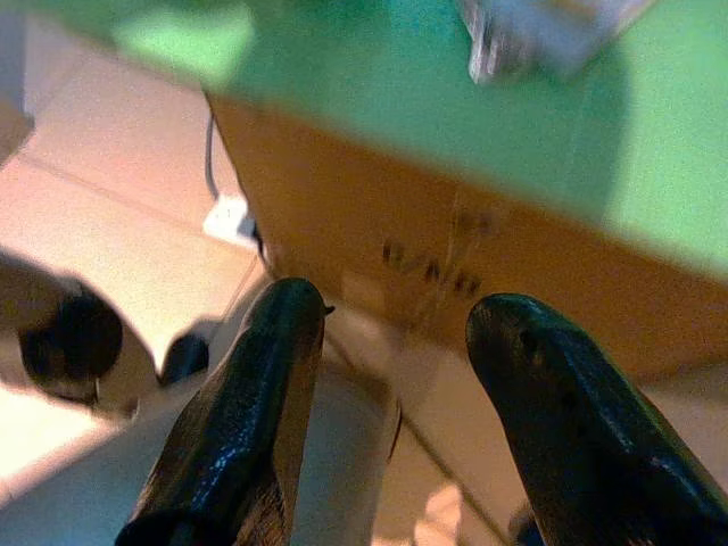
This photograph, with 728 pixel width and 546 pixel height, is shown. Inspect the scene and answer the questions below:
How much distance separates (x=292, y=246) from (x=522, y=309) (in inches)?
20.45

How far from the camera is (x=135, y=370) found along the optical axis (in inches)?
19.38

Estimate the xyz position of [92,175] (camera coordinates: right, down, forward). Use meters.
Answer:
(-0.497, -0.170, 0.826)

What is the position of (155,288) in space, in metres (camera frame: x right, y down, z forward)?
(-0.343, 0.033, 0.743)

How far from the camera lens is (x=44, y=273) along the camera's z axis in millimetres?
378

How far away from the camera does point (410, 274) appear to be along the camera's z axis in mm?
496

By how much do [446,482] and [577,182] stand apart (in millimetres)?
603

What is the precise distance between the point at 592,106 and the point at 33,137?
1018 mm

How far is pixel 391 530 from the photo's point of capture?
64.3 centimetres

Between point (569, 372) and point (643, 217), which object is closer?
point (569, 372)

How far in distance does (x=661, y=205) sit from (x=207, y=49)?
18.6 centimetres

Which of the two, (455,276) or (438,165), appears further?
(455,276)

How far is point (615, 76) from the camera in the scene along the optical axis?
0.18 meters

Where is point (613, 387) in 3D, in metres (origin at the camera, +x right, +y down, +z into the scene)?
(0.035, 0.017, 0.063)

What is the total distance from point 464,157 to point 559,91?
0.05 meters

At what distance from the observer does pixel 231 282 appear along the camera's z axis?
74.6cm

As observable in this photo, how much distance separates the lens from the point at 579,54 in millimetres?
185

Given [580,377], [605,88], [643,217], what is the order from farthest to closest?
[605,88], [643,217], [580,377]

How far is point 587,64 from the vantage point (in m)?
0.19

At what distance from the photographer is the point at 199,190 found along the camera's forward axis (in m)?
0.81

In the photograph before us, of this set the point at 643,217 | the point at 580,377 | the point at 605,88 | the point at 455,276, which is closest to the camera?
the point at 580,377

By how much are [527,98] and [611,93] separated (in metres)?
0.04
